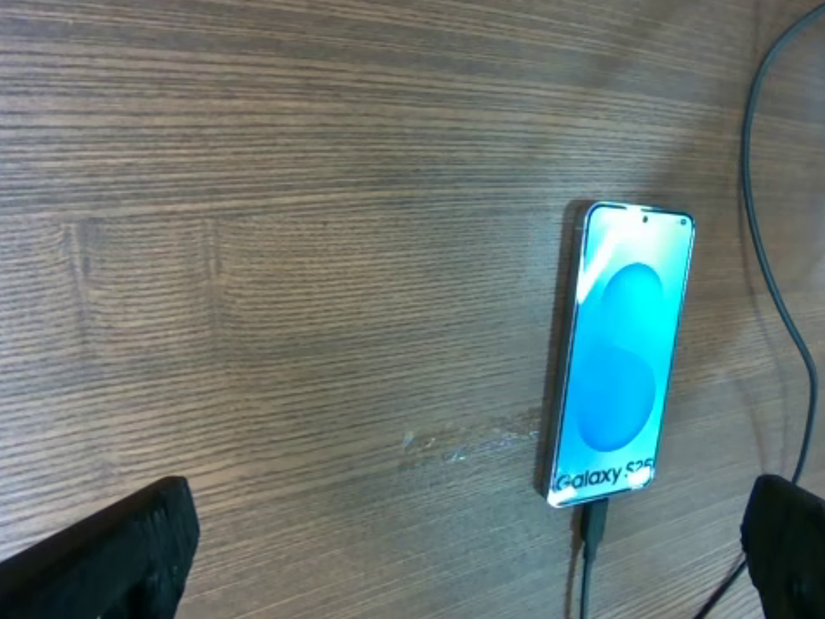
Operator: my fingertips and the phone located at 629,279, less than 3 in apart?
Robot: no
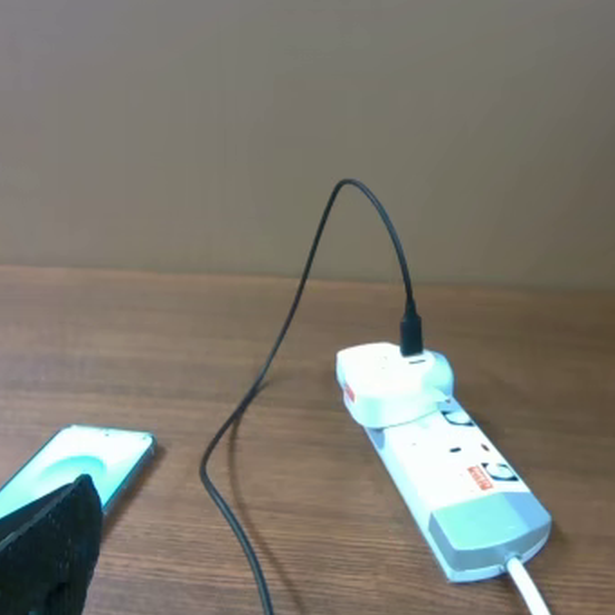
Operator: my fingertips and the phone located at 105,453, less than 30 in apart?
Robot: yes
